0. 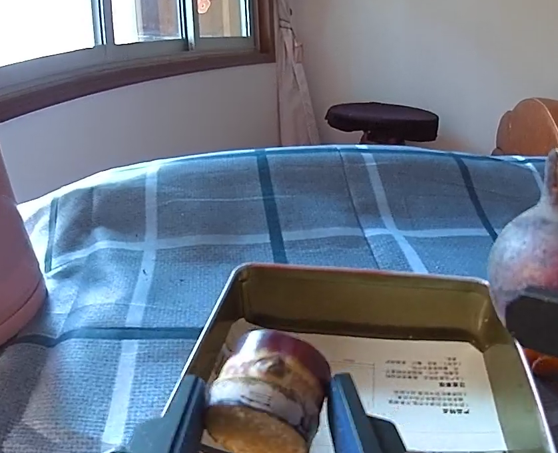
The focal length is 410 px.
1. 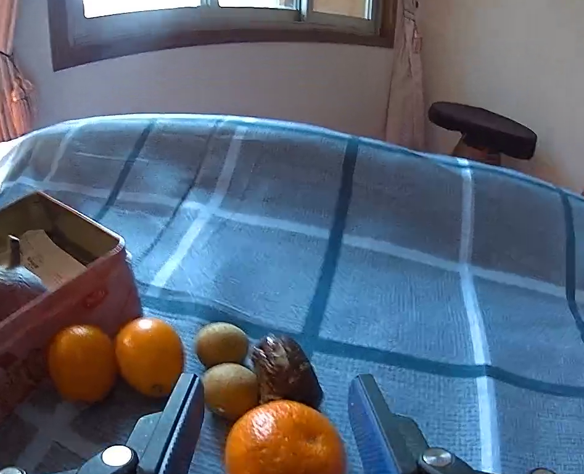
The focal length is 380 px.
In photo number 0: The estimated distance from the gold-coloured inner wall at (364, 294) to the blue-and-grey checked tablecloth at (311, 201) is 15 cm.
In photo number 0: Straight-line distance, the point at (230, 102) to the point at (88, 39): 85 cm.
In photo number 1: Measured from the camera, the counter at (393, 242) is 29 cm away.
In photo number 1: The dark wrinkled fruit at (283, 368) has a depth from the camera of 15 cm.
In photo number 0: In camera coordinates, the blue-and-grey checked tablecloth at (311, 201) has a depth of 36 cm.
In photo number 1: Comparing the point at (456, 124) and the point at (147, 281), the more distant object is the point at (456, 124).
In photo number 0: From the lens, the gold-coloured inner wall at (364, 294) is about 23 cm away.
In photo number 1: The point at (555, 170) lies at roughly 185 cm from the camera.
